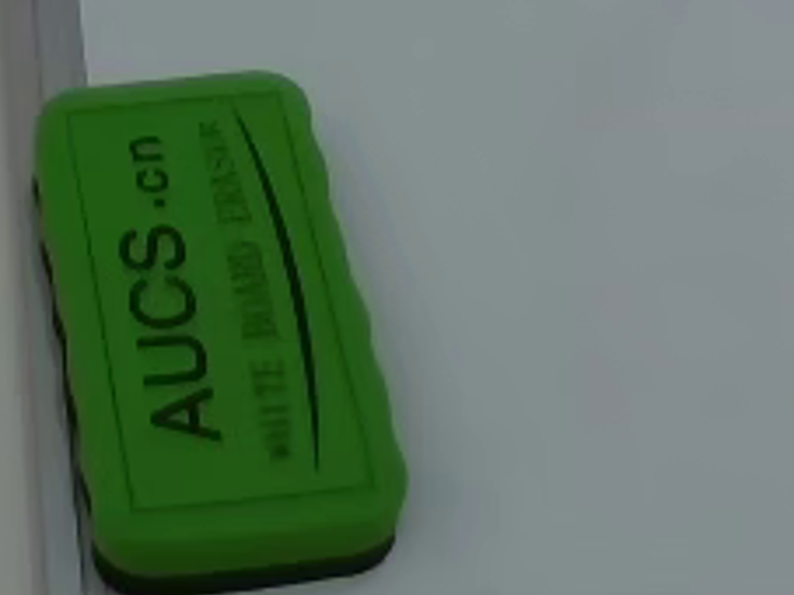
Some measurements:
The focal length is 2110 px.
Judging by the image, how wide do you think the eraser located at 215,323 is?
(1) 11.8cm
(2) 5.8cm
2
